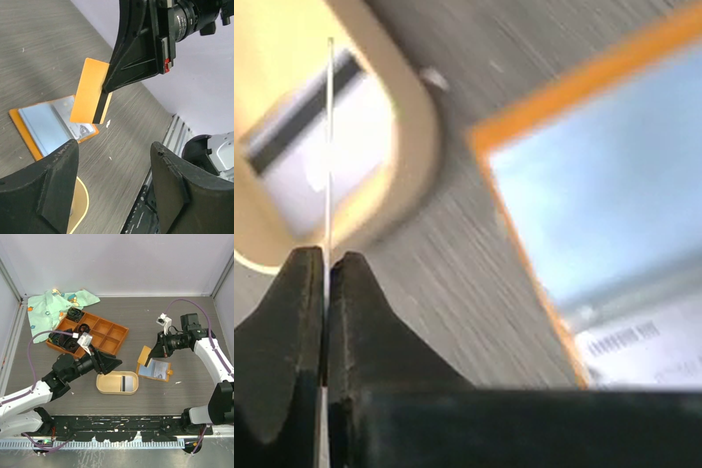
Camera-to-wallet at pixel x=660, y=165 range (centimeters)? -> Roughly 26.7 cm.
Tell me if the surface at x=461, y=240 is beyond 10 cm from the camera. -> yes
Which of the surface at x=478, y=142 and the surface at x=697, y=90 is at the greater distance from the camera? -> The surface at x=478, y=142 is the farther one.
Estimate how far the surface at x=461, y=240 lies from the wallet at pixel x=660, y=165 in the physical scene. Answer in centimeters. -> Around 8.4 cm, point to point.
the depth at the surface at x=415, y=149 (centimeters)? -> Looks like 28.5 cm.
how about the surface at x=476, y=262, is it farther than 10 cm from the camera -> yes
